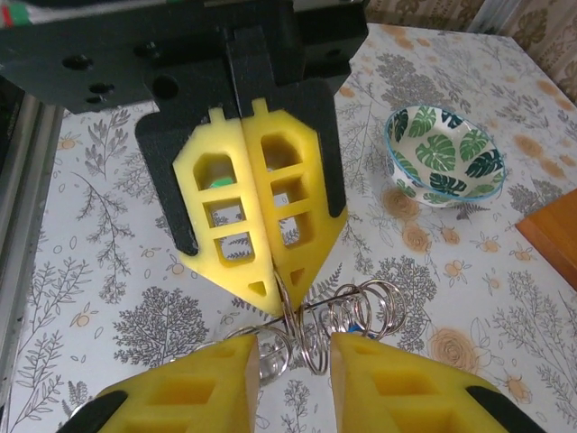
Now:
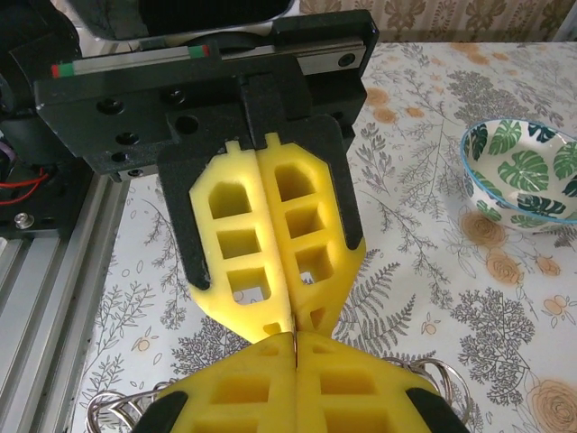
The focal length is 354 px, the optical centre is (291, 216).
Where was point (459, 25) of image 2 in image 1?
[389, 7]
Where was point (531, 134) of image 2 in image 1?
[443, 120]
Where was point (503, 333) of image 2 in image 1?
[412, 293]
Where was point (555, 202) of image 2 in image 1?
[459, 181]
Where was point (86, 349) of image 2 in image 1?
[16, 328]
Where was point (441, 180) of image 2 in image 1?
[367, 159]
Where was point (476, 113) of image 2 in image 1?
[400, 96]
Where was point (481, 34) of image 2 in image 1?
[408, 18]
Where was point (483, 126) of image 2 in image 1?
[405, 111]
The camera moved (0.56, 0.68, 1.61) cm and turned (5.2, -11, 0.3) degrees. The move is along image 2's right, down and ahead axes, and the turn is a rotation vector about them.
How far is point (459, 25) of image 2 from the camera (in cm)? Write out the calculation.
Same point in image 1: (389, 7)
Lens distortion: small
Corrected for the turn = (389, 7) rotated by (-5.2, 11, -0.3) degrees = (459, 34)
Parallax in y = 34 - 25 = 9 px, too small to triangulate
Estimated depth ≈ 60.6 cm
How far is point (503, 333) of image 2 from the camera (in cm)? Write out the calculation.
Same point in image 1: (412, 293)
Lens distortion: small
Corrected for the turn = (412, 293) rotated by (-5.2, 11, -0.3) degrees = (499, 336)
Parallax in x = 499 - 503 = -4 px, too small to triangulate
Estimated depth ≈ 25.4 cm
